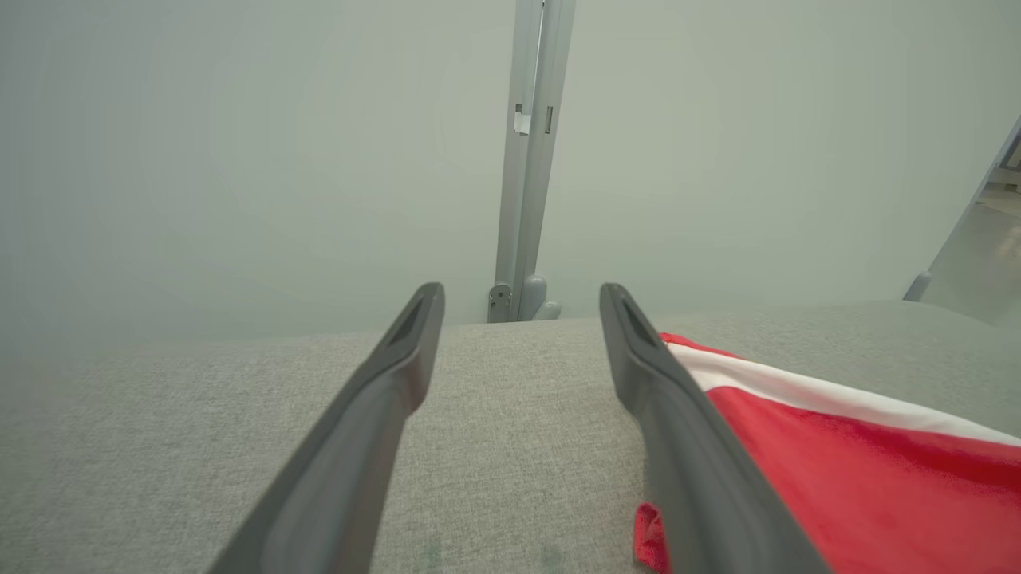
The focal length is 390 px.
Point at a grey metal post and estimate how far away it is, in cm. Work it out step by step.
Location: (531, 159)
Edges: (503, 158), (551, 163)
Span in pixels = √((551 - 503)² + (163 - 158)²) = 48 px
Real span ≈ 7.0 cm
Distance from the camera = focal length · real span / span in pixels = 390 · 7.0 / 48 = 56.9 cm
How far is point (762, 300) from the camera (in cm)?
78.1
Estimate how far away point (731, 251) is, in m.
0.701
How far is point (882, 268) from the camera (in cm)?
81.4
